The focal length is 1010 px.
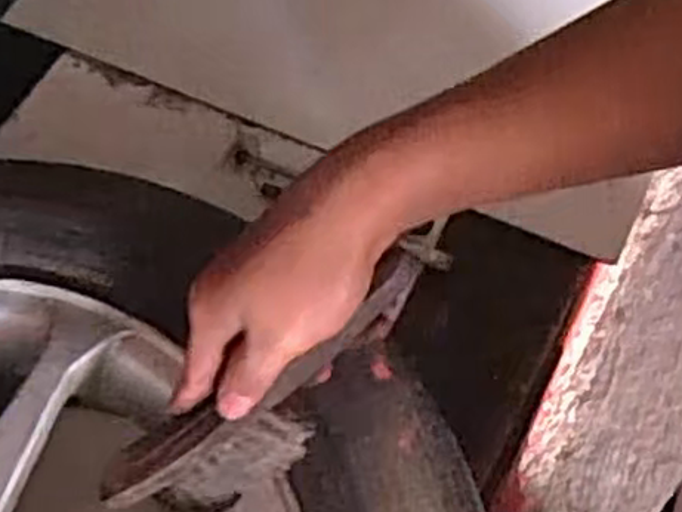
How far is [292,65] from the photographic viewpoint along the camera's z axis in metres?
0.857

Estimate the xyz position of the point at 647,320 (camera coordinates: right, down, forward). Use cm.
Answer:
(44.6, 9.3, 143.5)

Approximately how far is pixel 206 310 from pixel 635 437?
1.048 meters

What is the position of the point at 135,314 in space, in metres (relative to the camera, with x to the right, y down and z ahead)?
(-0.109, 0.031, 0.559)

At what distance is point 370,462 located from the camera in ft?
1.685

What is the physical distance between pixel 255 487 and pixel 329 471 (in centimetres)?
3.7

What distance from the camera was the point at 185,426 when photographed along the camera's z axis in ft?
1.621

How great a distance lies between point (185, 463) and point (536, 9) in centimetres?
58.3

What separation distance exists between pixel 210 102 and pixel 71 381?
1.201 ft

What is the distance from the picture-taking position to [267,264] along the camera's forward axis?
421mm

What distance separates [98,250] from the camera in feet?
1.863

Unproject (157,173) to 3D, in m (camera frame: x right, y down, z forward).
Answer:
(-0.143, -0.066, 0.816)

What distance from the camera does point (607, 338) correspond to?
143.2cm

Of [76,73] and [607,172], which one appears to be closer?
[607,172]

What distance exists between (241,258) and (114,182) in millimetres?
202

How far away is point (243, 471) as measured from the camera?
0.504m

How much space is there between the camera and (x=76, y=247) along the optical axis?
57.2 cm

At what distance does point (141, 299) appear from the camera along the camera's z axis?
559mm

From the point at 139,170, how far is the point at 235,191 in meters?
0.079
